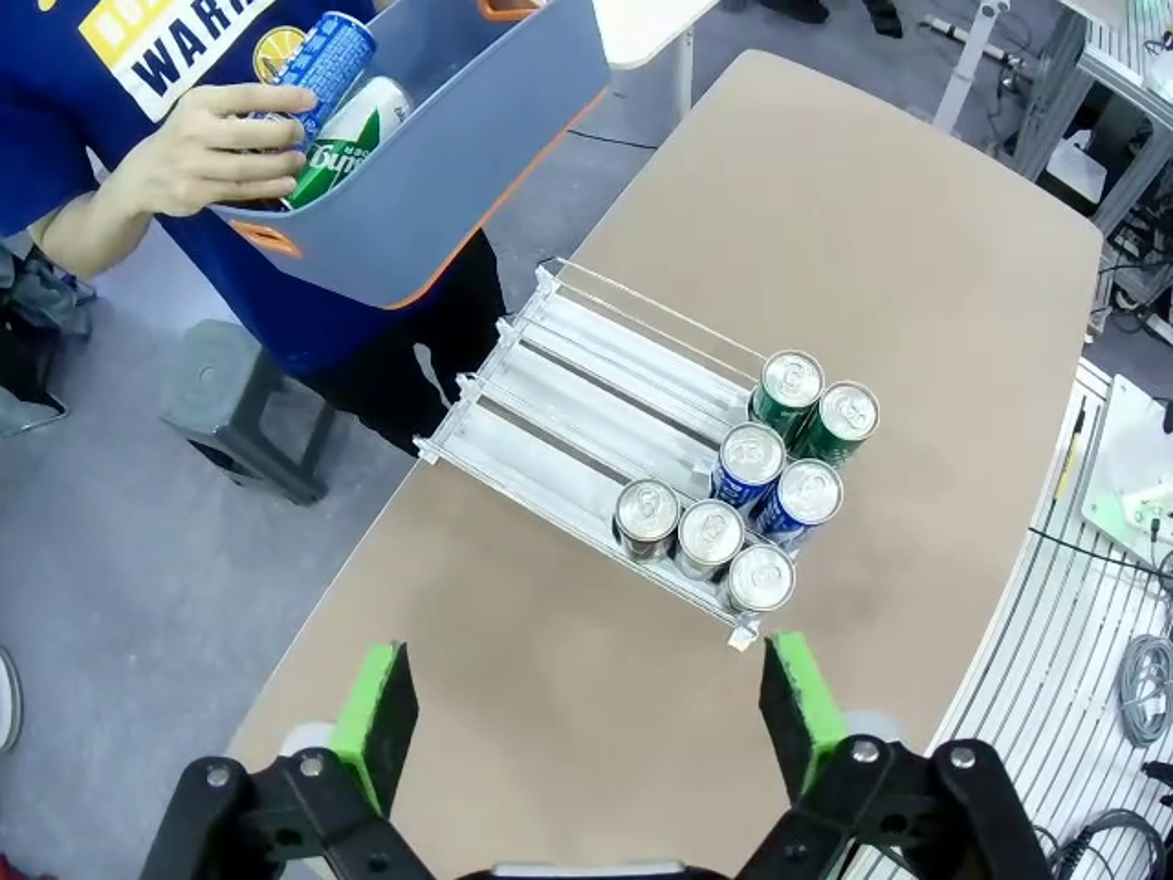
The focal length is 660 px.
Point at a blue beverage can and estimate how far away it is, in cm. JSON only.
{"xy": [809, 495], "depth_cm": 48.8}
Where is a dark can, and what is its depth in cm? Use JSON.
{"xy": [845, 420], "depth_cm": 50.3}
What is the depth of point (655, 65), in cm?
191.6
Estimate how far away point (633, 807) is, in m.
0.559
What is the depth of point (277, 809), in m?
0.088
